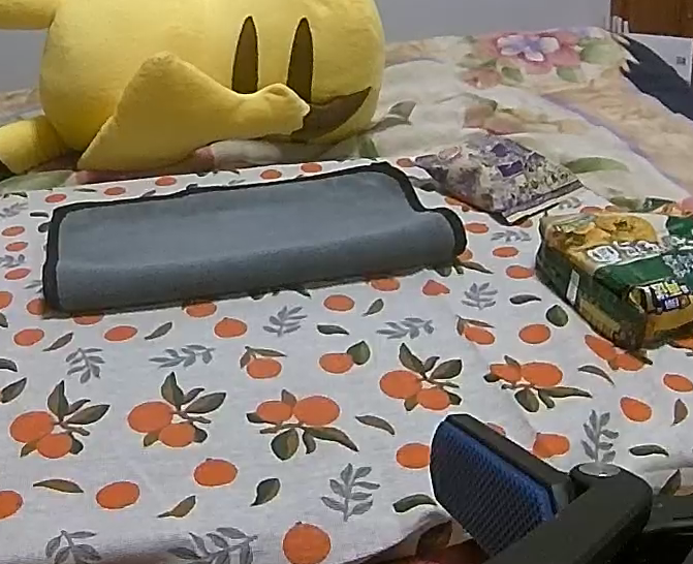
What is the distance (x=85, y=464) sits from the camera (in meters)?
0.37

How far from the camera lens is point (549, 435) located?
0.39 meters

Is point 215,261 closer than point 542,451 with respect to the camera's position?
No

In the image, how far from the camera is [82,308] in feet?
1.63

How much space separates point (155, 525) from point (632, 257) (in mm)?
351

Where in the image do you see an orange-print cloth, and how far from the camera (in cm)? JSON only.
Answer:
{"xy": [234, 428], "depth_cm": 40.1}

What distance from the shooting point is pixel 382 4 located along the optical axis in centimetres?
191.2

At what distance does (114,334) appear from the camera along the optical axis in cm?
47.9

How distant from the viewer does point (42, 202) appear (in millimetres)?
677

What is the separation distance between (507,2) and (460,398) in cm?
181.0

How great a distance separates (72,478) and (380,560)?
0.16 metres

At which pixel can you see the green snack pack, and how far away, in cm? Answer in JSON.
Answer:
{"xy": [651, 274], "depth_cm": 48.2}

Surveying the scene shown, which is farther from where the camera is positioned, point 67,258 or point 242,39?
point 242,39

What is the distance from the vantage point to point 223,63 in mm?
790

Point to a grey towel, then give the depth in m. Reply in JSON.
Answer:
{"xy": [243, 238], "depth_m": 0.578}

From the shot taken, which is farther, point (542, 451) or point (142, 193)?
point (142, 193)

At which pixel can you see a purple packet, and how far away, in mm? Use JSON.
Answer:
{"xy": [497, 174], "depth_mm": 667}

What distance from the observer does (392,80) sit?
1094mm

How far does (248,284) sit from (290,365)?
9.6 centimetres

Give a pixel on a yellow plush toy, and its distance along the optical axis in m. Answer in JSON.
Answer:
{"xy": [212, 61], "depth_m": 0.784}

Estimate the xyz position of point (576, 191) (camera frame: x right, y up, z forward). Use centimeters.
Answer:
(22.1, 8.2, 70.5)

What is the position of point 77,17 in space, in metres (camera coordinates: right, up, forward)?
(-0.278, 0.283, 0.746)
